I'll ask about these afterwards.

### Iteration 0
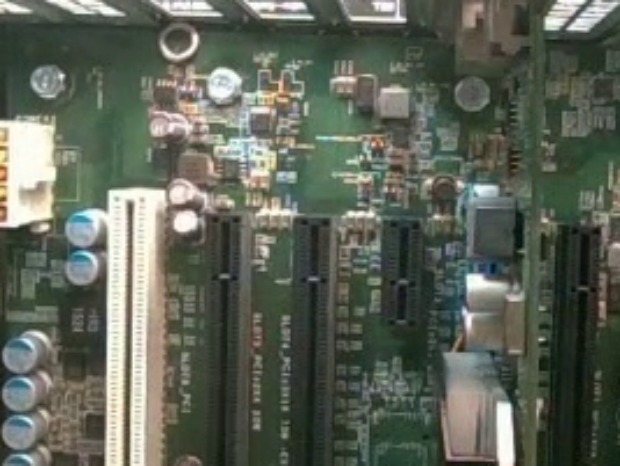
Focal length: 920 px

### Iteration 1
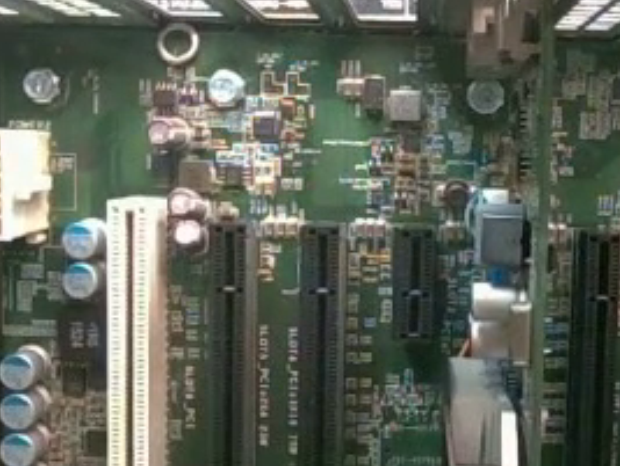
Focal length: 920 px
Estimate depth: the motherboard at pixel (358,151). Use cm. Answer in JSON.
{"estimate_cm": 20.8}
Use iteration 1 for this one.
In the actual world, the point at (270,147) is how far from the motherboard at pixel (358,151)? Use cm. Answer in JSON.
{"estimate_cm": 2.0}
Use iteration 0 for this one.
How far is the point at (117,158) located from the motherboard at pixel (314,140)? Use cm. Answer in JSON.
{"estimate_cm": 4.7}
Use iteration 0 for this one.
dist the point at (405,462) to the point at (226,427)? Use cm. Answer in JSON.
{"estimate_cm": 4.4}
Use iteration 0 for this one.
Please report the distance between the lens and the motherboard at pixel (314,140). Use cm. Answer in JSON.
{"estimate_cm": 21.8}
